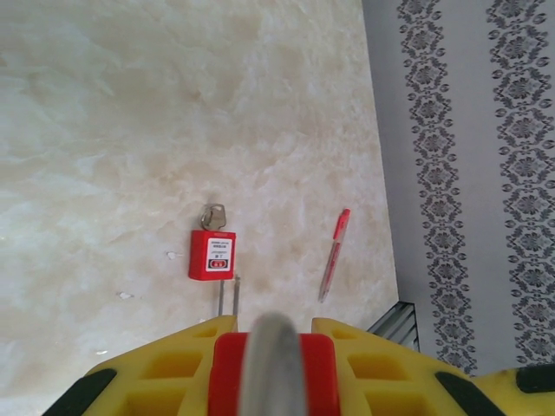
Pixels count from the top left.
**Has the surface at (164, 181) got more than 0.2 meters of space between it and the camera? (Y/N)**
Y.

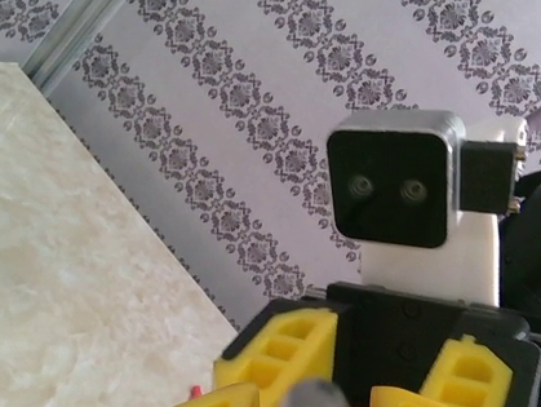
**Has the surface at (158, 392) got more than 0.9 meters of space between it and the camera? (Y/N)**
N.

